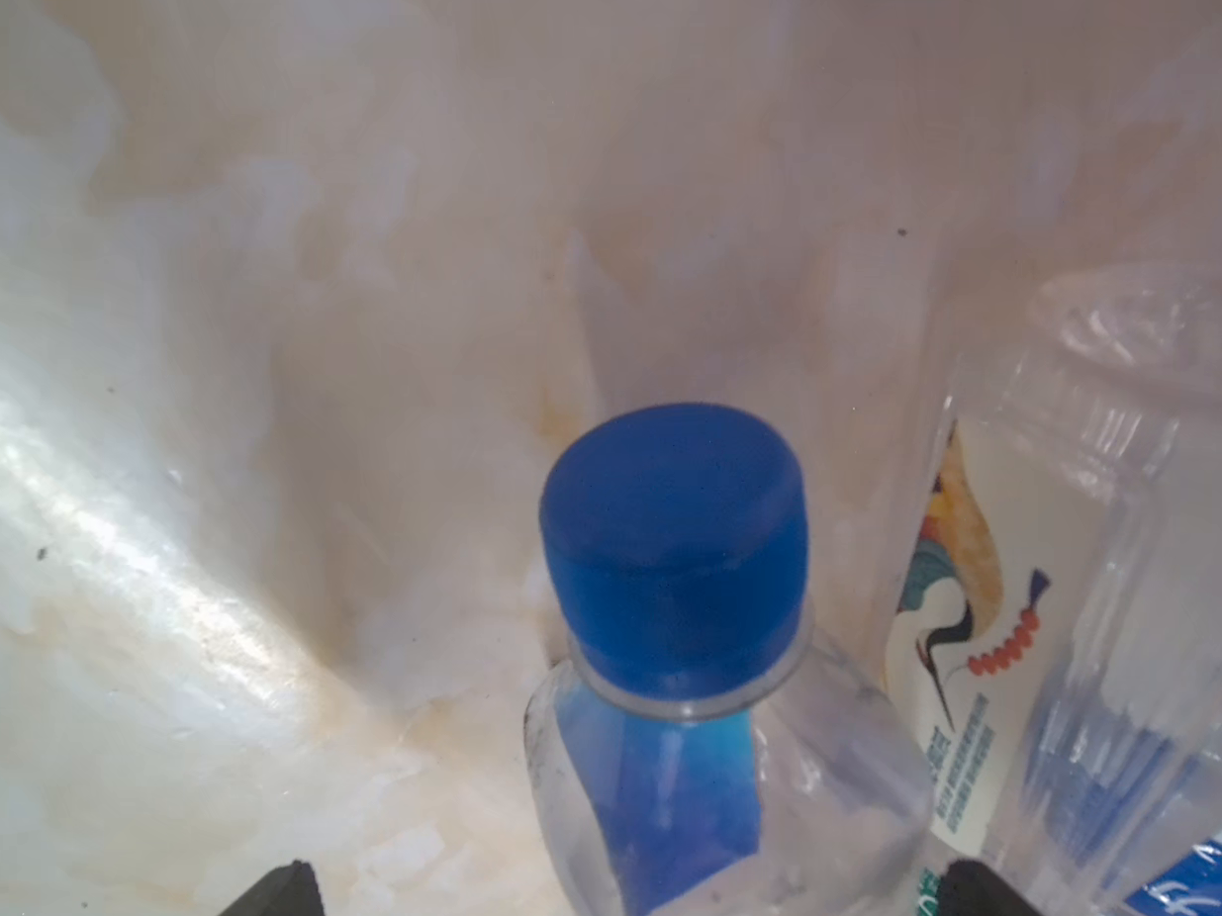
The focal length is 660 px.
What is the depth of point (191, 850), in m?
0.119
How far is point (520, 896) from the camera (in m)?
0.159
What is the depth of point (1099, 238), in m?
0.116
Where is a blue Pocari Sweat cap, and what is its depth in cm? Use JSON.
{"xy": [673, 513], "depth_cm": 6.9}
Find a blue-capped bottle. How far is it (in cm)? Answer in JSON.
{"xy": [680, 599], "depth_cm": 6.8}
